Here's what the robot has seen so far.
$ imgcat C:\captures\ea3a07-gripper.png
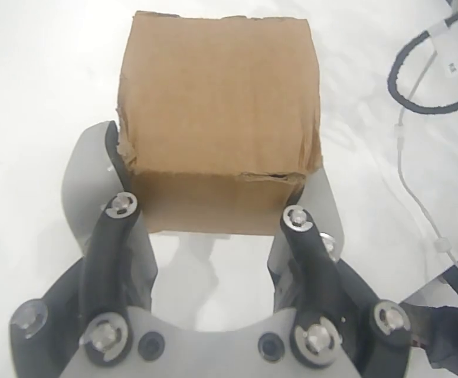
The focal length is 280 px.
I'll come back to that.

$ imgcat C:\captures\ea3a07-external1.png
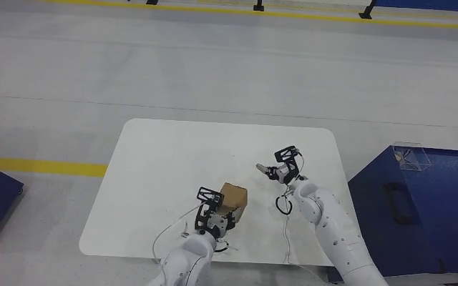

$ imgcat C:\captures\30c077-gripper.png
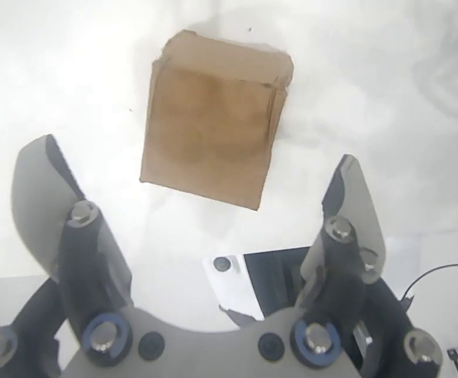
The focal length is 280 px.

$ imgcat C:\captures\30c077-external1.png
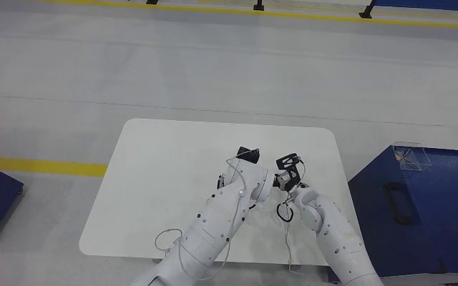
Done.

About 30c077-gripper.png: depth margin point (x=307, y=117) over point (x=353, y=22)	4.6 cm
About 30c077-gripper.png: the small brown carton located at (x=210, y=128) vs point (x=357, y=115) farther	point (x=357, y=115)
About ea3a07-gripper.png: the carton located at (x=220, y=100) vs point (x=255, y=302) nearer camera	the carton located at (x=220, y=100)
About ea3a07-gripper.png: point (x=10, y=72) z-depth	22.3 cm
